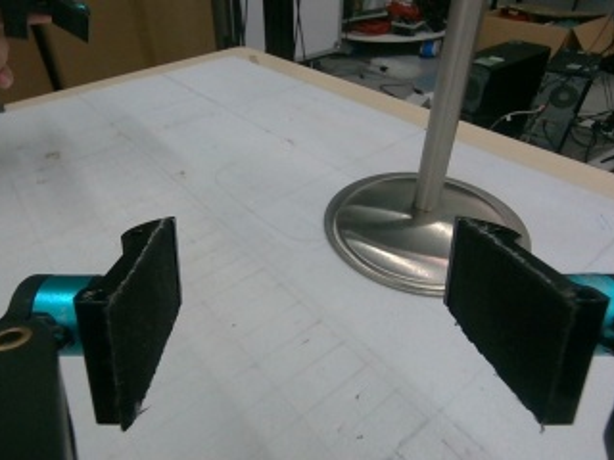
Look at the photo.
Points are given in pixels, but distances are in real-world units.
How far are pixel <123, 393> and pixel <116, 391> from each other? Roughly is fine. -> As the crow flies, pixel <123, 393> to pixel <116, 391> is 2 mm.
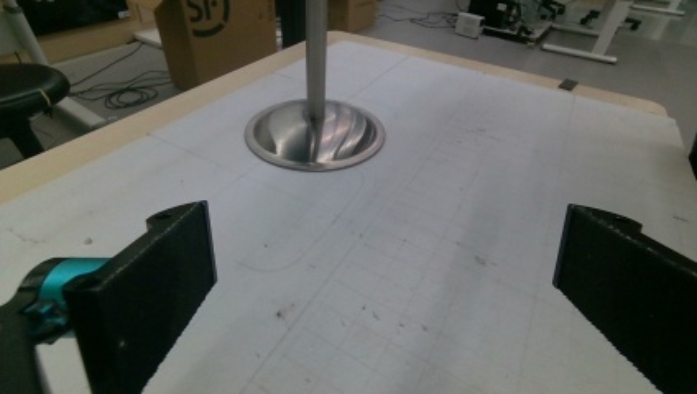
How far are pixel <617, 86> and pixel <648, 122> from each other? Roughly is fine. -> As the crow flies, pixel <617, 86> to pixel <648, 122> is 2331 mm.
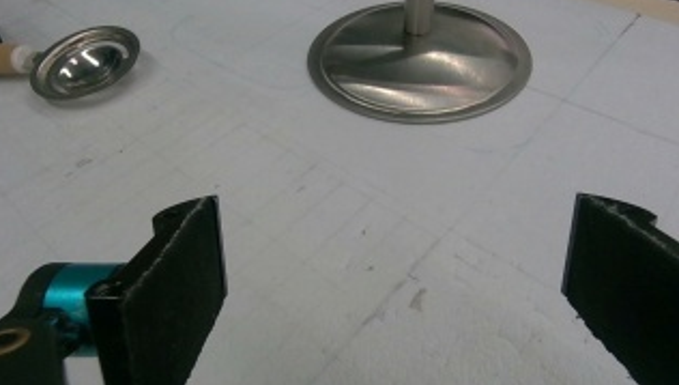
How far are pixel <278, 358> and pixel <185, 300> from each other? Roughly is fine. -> As the crow flies, pixel <278, 358> to pixel <185, 300> is 106 mm.
